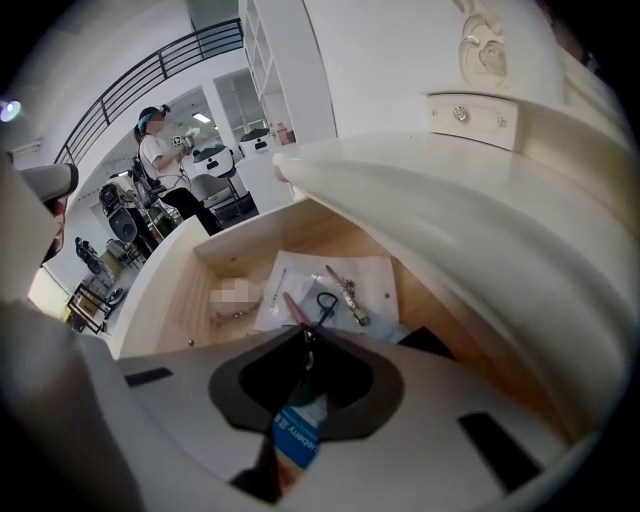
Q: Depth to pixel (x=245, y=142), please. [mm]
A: approximately 1717 mm
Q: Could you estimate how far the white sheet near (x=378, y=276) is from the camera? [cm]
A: approximately 17 cm
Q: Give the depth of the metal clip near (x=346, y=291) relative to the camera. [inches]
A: approximately 6 in
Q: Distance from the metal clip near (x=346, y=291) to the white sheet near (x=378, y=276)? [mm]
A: approximately 43 mm
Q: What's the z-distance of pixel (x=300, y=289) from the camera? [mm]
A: approximately 179 mm
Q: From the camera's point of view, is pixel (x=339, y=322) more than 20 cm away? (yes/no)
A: no
